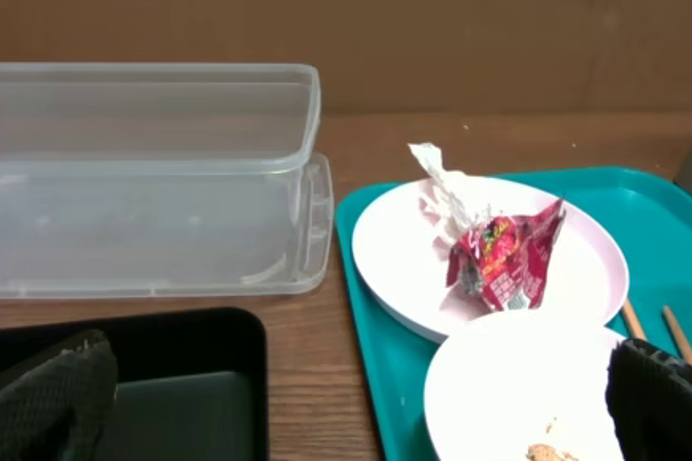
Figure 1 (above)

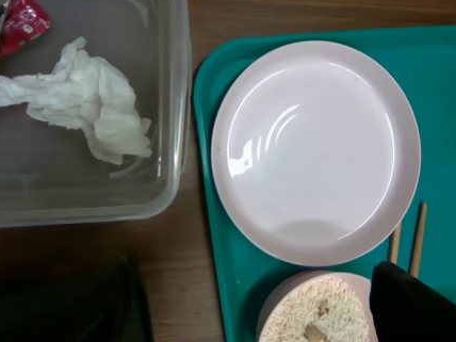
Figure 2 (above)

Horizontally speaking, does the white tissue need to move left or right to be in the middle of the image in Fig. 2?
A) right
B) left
A) right
